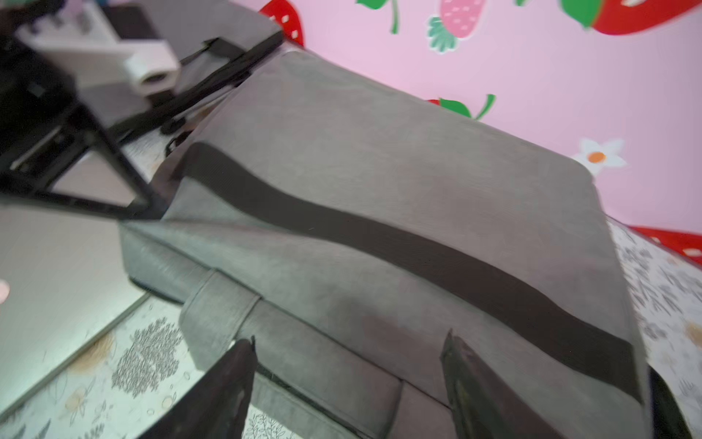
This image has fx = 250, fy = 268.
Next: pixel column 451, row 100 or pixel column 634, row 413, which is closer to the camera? pixel column 634, row 413
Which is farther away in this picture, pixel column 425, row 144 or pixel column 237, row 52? pixel column 237, row 52
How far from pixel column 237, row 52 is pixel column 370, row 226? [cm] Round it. 41 cm
